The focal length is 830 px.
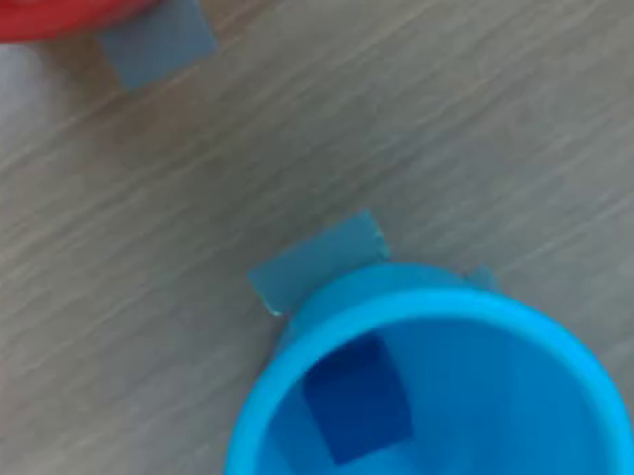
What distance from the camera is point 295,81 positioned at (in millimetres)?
254

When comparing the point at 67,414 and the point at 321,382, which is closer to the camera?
the point at 321,382

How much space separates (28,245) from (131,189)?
36mm

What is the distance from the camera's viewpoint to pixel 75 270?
0.263m

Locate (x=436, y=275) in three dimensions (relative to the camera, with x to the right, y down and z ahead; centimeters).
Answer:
(3.5, 1.1, 24.0)

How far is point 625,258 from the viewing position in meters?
0.268

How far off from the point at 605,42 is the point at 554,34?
1.6 centimetres

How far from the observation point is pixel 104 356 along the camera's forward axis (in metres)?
0.269

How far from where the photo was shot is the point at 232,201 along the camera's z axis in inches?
10.26

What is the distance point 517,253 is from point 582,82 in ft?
0.186

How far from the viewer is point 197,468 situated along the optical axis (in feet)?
0.909

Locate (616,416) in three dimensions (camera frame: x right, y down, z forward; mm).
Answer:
(71, 43, 198)

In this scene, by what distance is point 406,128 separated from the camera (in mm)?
258

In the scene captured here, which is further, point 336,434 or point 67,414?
point 67,414

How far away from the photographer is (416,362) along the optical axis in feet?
0.867

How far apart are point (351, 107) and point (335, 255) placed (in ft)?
0.154

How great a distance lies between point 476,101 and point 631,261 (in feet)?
0.240

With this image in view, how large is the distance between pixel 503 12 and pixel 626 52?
0.040m

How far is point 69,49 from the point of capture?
9.88 inches

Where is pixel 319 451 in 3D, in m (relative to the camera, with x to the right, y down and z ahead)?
(0.001, 0.068, 0.265)
